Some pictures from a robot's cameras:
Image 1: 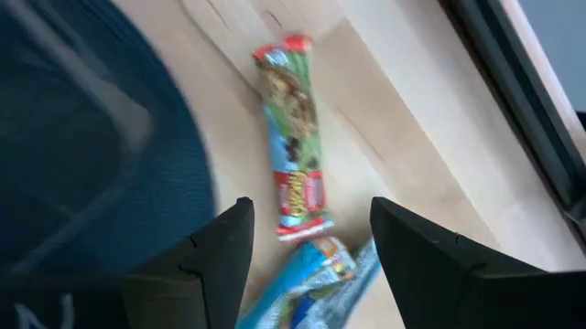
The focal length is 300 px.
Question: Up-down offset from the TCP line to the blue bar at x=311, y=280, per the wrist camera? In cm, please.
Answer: 9.6 centimeters down

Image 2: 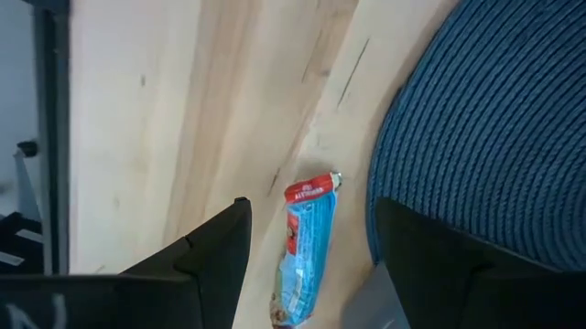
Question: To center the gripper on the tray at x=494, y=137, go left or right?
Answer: right

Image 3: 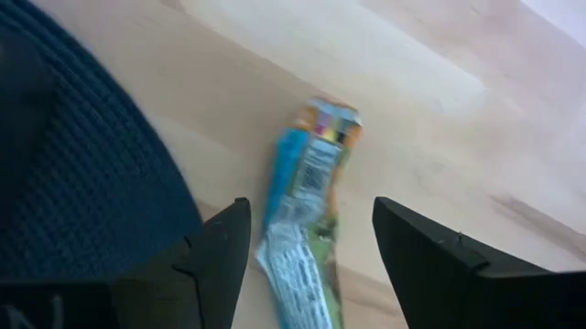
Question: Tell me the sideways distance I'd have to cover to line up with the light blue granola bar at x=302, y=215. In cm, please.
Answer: 0.6 centimeters to the left

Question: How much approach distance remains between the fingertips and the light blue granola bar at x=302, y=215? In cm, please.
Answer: 1.7 centimeters

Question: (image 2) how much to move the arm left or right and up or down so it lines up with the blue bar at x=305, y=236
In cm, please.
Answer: 0.3 centimeters to the left, then 4.5 centimeters down

